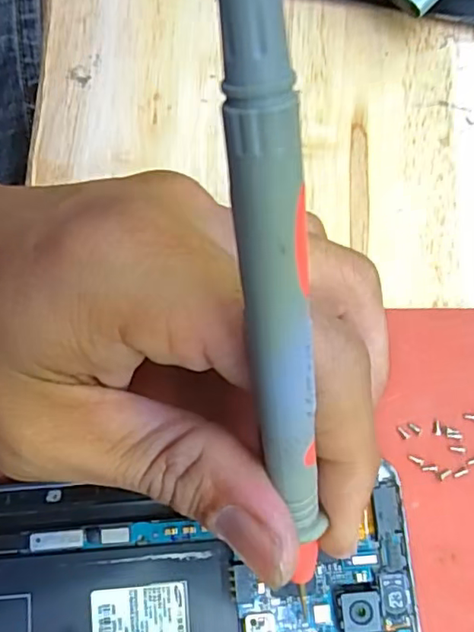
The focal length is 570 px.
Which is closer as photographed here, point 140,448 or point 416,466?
point 140,448

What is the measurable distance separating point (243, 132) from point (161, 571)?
0.407 ft

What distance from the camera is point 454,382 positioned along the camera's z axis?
0.537 feet

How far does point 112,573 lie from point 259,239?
0.115 metres

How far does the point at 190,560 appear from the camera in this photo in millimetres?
151

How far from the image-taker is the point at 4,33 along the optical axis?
31.9 cm

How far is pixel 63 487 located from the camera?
0.156 metres

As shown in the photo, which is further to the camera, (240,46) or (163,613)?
(163,613)

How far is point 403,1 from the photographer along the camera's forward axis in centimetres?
18.7

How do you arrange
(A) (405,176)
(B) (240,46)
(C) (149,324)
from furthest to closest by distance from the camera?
(A) (405,176), (C) (149,324), (B) (240,46)

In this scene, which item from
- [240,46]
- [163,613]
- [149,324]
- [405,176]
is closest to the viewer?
[240,46]

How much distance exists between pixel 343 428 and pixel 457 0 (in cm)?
16.5

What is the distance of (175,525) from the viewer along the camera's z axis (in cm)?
15.0

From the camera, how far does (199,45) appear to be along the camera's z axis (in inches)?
7.94

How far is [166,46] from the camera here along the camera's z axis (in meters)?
0.202

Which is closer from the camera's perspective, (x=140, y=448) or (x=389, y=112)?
(x=140, y=448)

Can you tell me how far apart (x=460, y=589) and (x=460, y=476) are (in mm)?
30

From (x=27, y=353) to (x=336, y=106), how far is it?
0.457ft

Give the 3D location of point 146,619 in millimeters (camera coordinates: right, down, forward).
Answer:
(-24, 82, 148)

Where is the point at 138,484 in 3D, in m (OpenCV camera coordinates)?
(-0.020, 0.035, 0.114)

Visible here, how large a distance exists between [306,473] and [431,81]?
150 millimetres

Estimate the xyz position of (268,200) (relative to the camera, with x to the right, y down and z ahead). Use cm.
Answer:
(0.4, -1.5, 7.5)

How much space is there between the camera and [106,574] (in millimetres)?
151
